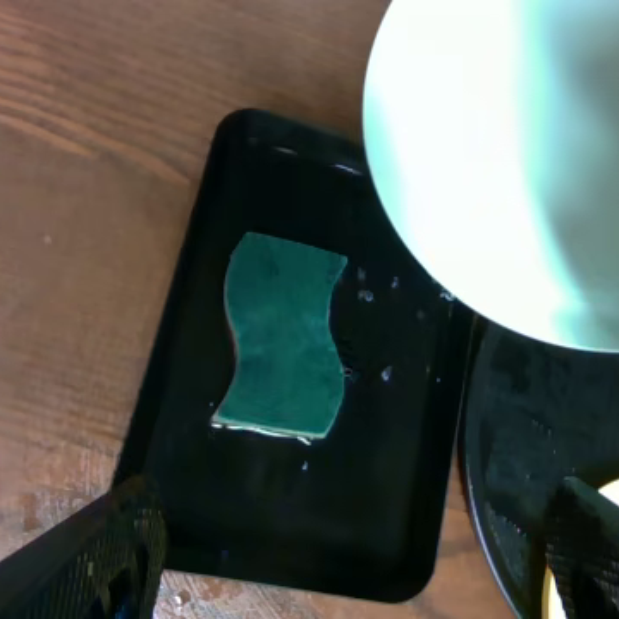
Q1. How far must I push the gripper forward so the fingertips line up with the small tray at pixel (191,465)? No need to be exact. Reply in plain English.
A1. The gripper's remaining advance to be level with the small tray is 19 centimetres.

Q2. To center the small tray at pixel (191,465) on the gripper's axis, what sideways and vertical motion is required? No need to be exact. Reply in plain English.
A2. The alignment correction needed for the small tray at pixel (191,465) in the end effector's frame is 10 centimetres to the left and 16 centimetres down.

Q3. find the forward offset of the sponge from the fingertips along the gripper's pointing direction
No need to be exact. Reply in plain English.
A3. Projected onto the approach axis, the distance from the fingertips to the sponge comes to 23 centimetres.

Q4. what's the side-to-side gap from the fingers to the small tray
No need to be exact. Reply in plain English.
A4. To be in line with the small tray, the fingertips should slide 10 centimetres to the left.

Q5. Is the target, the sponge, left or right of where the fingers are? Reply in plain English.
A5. With the gripper as reference, the sponge sits to the left.

